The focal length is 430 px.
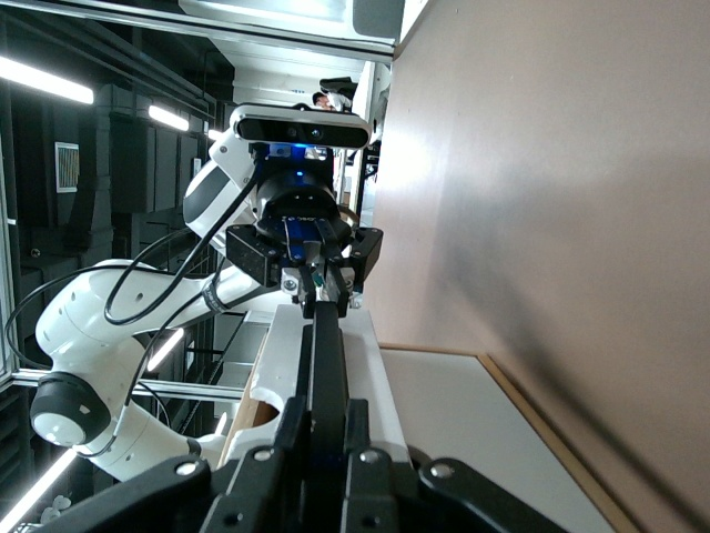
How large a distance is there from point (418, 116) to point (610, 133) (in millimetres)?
597

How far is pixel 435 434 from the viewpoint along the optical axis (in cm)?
25.1

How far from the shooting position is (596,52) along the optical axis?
280 millimetres

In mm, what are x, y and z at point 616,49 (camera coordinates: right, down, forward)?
(158, -134, 260)

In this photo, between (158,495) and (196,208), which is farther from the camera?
(196,208)

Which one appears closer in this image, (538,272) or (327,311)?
(327,311)

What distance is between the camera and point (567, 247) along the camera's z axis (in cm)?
28.8

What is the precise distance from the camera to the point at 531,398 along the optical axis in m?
0.313

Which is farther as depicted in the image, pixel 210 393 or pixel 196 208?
pixel 210 393

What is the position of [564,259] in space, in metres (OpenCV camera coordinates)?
(0.141, -0.006, 0.291)

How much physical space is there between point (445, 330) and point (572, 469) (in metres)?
0.297

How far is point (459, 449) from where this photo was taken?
24.0cm

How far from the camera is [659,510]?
194 millimetres

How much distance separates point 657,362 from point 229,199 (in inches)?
13.86

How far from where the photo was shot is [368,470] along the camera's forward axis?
0.367 ft

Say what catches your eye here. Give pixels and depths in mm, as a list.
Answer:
- handle (325,350): 194 mm

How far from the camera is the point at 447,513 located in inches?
4.00

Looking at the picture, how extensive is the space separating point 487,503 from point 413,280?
63.0 cm
